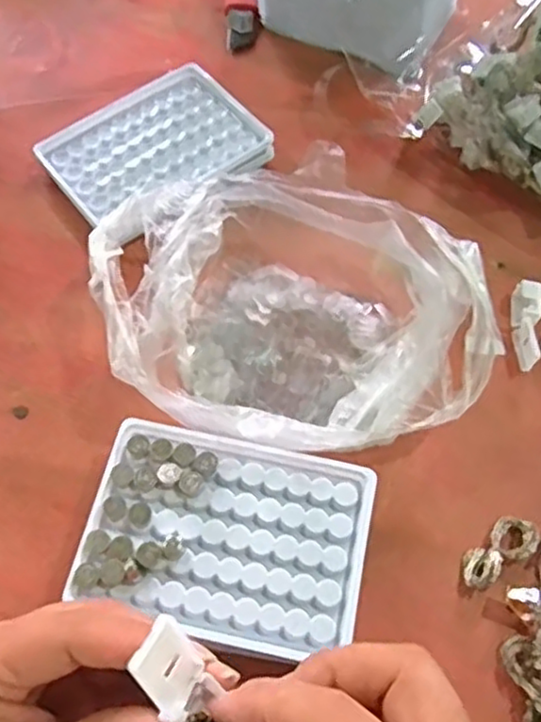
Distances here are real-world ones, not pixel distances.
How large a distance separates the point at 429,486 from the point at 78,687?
0.206m

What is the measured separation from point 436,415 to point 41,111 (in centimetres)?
35.0

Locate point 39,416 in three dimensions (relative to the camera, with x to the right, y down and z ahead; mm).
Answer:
(-129, 31, 385)

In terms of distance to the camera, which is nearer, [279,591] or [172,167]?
[279,591]

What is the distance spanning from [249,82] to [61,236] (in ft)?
0.607

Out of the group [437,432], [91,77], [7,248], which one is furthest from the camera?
[91,77]

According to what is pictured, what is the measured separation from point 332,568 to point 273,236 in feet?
0.701

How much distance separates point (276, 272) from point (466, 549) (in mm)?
196

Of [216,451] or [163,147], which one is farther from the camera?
[163,147]

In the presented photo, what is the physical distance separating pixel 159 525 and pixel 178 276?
12.7cm

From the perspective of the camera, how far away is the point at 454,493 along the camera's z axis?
0.372 m

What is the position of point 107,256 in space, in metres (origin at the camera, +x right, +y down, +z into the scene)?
(-0.087, -0.055, 0.371)

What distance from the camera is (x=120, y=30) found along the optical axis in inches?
20.86

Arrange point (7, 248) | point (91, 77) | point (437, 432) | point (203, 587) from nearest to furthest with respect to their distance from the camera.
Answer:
point (203, 587) < point (437, 432) < point (7, 248) < point (91, 77)

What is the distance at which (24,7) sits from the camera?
552mm

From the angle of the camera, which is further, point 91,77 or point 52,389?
point 91,77

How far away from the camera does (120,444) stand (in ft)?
1.129

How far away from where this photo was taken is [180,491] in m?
0.332

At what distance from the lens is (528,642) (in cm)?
32.9

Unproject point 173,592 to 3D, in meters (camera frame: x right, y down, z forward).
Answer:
(-0.044, 0.105, 0.313)

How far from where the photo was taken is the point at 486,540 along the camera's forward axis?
35.7 centimetres

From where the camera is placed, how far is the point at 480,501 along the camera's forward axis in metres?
0.369

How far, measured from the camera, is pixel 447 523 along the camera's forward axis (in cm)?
36.5
